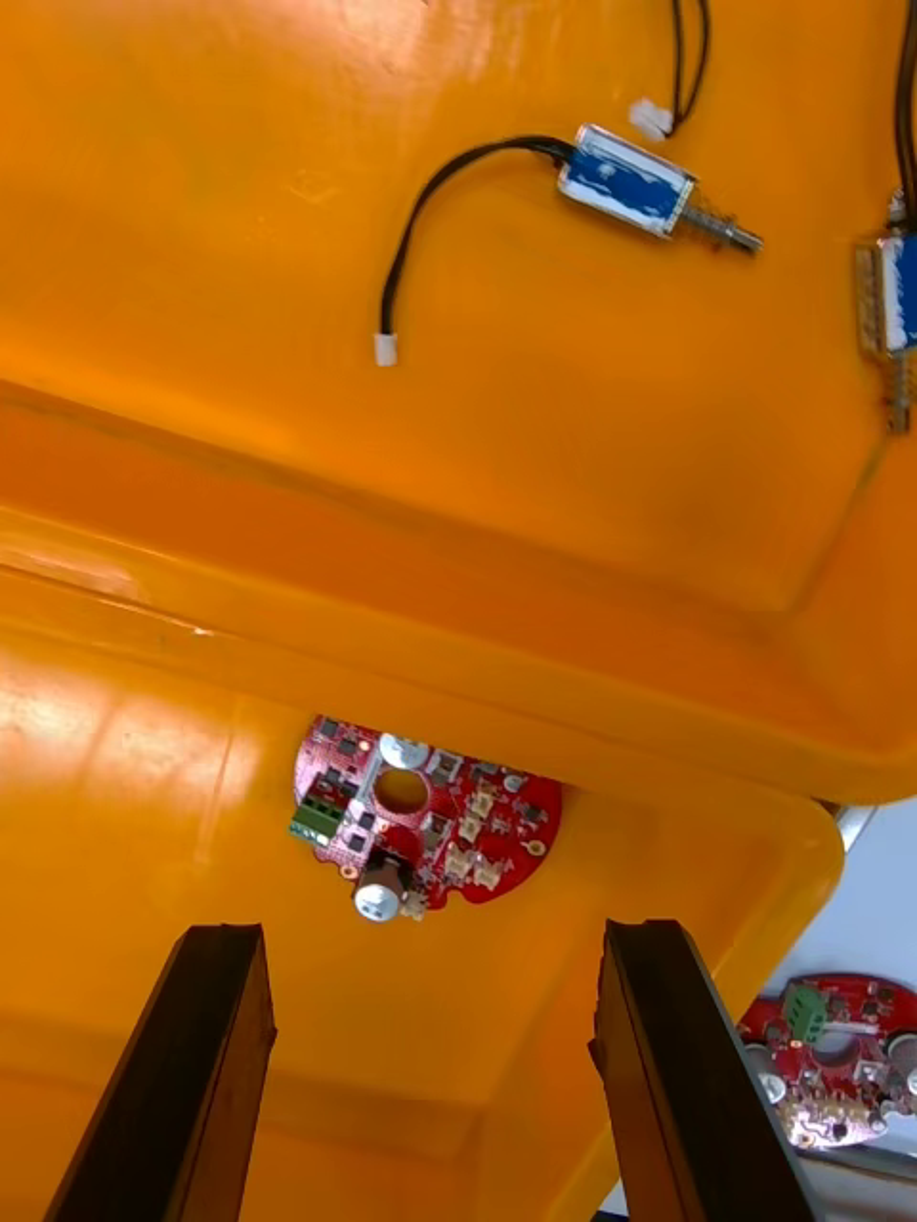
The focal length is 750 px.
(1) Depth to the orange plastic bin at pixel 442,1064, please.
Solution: around 12.8in
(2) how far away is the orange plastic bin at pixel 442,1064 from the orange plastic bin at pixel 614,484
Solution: around 10.4in
